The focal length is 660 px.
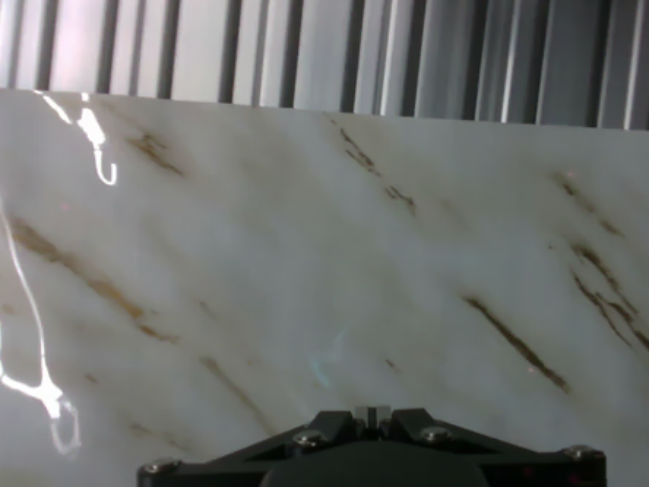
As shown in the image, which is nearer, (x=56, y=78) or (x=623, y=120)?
(x=623, y=120)

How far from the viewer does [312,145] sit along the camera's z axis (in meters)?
0.436

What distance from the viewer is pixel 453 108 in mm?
430

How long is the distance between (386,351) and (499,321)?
0.077 m

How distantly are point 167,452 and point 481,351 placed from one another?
0.217 meters

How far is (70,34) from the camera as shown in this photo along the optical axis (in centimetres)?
45.1

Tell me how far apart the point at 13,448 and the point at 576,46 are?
0.455 meters

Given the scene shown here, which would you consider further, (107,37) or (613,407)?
(107,37)

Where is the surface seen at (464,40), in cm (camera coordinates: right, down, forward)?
(9.2, -13.5, 43.0)

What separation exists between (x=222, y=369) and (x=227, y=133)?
0.155 meters

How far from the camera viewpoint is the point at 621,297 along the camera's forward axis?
0.420 m

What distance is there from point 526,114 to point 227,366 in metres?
0.258

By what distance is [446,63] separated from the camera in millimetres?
431

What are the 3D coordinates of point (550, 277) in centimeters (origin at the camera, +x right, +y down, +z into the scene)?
(14.8, 2.2, 42.4)

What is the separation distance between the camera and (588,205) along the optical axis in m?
0.421

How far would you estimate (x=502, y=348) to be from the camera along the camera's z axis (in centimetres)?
42.7

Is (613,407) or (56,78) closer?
(613,407)

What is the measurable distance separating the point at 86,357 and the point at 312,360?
0.483 ft

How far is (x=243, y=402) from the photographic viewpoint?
0.442 metres

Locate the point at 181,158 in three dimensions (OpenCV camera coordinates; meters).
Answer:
(-0.093, -0.056, 0.443)

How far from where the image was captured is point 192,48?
1.458 feet
